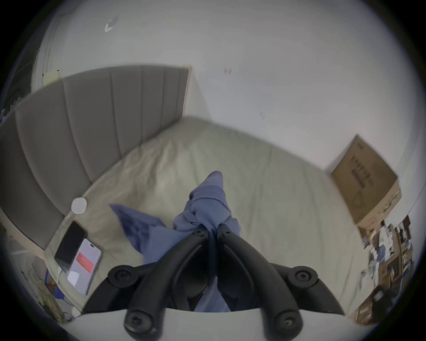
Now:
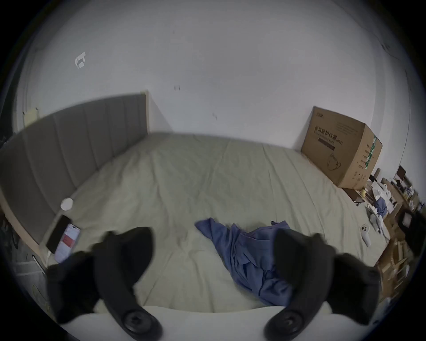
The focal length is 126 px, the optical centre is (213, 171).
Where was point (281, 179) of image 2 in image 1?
[318, 211]
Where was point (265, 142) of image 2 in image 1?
[302, 157]
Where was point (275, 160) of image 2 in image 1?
[313, 184]
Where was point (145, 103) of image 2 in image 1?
[186, 80]
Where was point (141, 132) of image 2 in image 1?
[176, 114]
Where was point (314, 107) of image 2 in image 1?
[357, 135]
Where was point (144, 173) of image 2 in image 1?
[184, 179]
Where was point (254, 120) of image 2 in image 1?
[300, 132]
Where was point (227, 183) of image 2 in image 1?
[276, 210]
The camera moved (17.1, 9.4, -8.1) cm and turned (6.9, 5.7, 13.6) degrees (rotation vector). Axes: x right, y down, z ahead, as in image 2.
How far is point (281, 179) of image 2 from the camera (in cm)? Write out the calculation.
Same point in image 1: (318, 211)
Lens distortion: too large to triangulate
Estimated depth ≈ 58.2 cm
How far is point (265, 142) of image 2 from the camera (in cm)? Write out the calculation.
Same point in image 1: (302, 157)
Lens distortion: too large to triangulate
Estimated depth ≈ 108.9 cm
